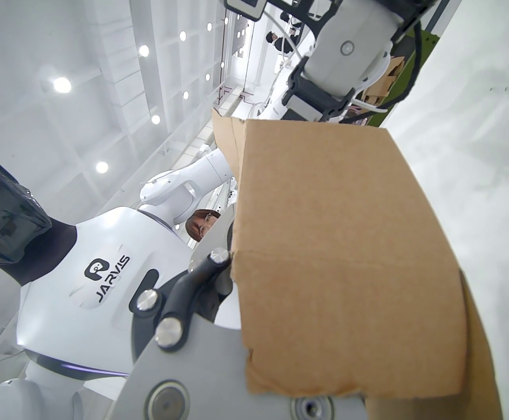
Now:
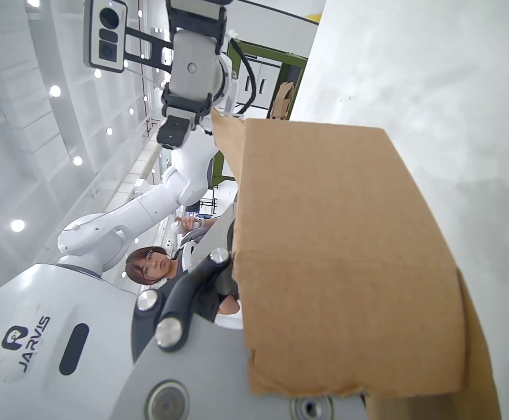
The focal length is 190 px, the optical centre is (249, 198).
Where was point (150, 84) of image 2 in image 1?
[229, 50]
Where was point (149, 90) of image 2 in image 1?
[227, 56]
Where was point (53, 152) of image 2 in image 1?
[137, 108]
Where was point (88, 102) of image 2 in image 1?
[171, 65]
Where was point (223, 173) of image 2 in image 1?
hidden
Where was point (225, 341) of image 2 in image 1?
on the gripper
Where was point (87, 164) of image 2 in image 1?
[163, 123]
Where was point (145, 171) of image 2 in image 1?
[210, 138]
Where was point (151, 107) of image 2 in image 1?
[226, 74]
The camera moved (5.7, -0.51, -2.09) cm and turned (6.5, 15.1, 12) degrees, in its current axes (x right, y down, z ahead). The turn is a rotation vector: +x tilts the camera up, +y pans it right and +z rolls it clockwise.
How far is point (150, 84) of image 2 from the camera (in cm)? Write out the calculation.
In image 1: (229, 50)
Lens distortion: small
Without the rotation = (229, 50) rotated by (-6.5, -15.1, -12) degrees = (150, 84)
Shift in x = 150 - 150 = 0 px, too small to triangulate
Depth by eye ≈ 592.9 cm
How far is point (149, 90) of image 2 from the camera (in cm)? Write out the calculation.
In image 1: (227, 56)
Lens distortion: small
Without the rotation = (227, 56) rotated by (-6.5, -15.1, -12) degrees = (149, 89)
Shift in y = 89 - 90 = -1 px, too small to triangulate
Depth by eye ≈ 598.4 cm
